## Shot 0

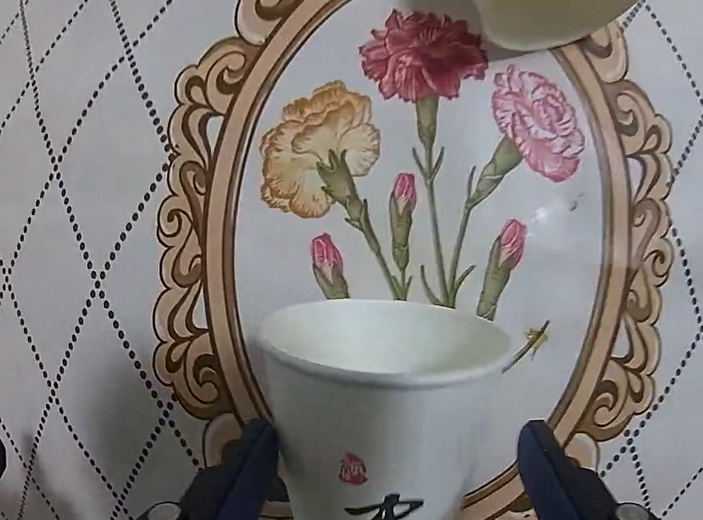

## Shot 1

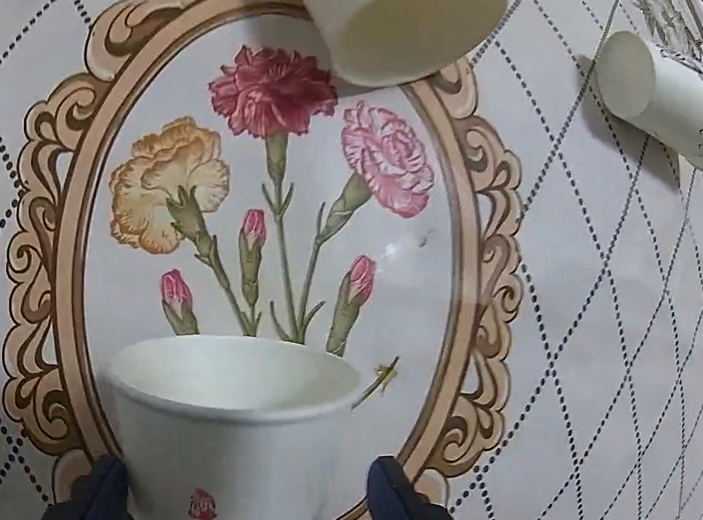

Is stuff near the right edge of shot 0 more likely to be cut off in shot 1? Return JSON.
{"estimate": "no"}
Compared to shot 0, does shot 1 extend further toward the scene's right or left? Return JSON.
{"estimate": "right"}
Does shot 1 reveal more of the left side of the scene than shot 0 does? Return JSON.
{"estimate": "no"}
